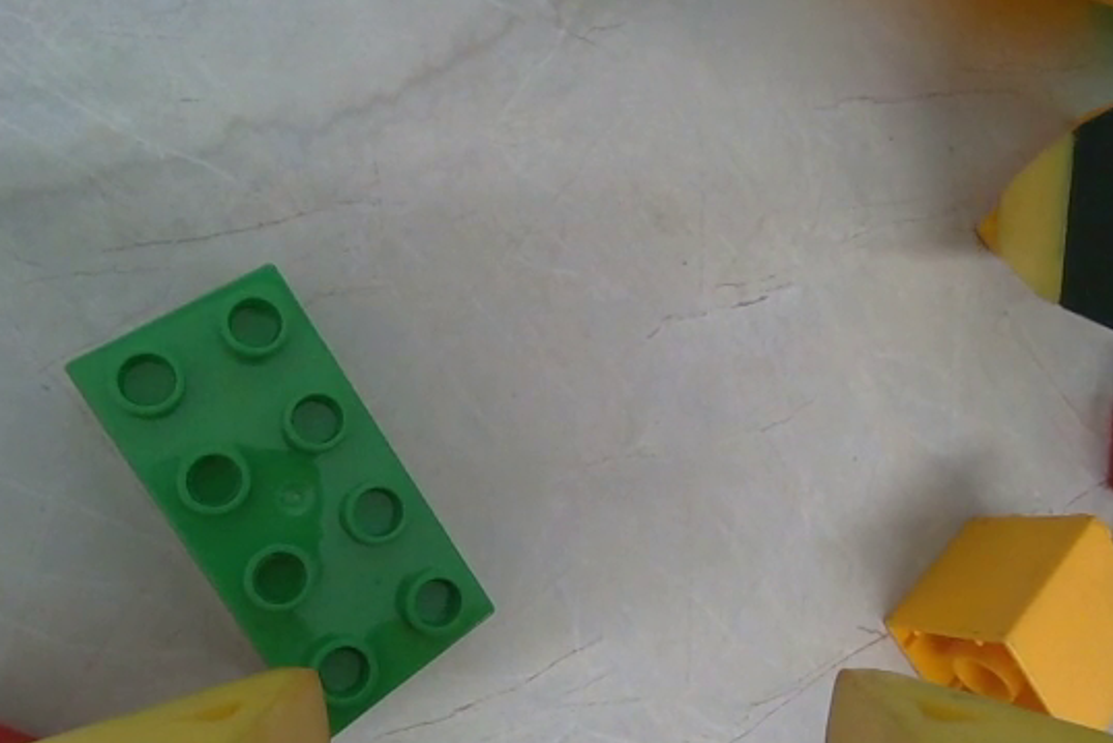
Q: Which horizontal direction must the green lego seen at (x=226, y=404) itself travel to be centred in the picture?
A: Right
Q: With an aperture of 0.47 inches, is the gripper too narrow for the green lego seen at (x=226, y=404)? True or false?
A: True
